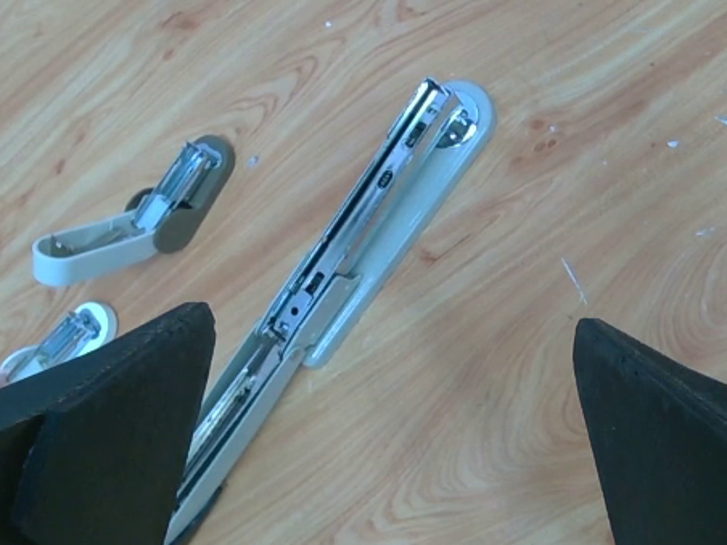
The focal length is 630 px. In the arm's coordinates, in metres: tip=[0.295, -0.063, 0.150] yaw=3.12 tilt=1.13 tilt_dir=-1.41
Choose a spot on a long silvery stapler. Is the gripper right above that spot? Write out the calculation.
Long silvery stapler: at (444, 124)
Going straight down, the gripper lands at: (502, 357)
Offset right in the image: about -0.021 m
Offset up in the image: about 0.103 m
Image right, in the arm's axes = (cos(yaw), sin(yaw)) = (cos(3.12), sin(3.12)) = (-1.000, 0.022)
Image up, in the arm's axes = (-sin(yaw), cos(yaw)) = (-0.022, -1.000)
Move = offset right * image right + offset up * image up = -0.021 * (-1.000, 0.022) + 0.103 * (-0.022, -1.000) = (0.019, -0.103) m
Goal = tip + move = (0.295, -0.063) + (0.019, -0.103) = (0.314, -0.166) m
Distance to move = sqrt(0.019^2 + (-0.103)^2) = 0.105 m
Lined up (within 0.02 m)? 0.105 >= 0.02, so no
